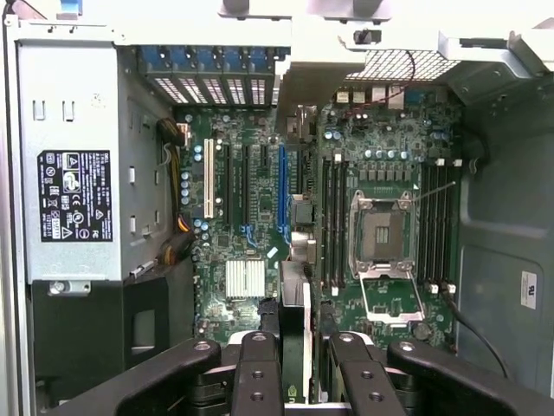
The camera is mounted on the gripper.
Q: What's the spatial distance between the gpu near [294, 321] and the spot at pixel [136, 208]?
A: About 19.6 cm.
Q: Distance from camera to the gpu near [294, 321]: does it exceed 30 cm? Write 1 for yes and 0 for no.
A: 0
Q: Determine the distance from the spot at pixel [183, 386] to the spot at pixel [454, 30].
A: About 28.9 cm.
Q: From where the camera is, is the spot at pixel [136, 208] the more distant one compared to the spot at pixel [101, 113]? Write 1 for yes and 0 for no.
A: 1
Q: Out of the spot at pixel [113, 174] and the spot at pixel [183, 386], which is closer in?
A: The spot at pixel [183, 386].
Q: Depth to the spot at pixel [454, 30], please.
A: About 25.1 cm.
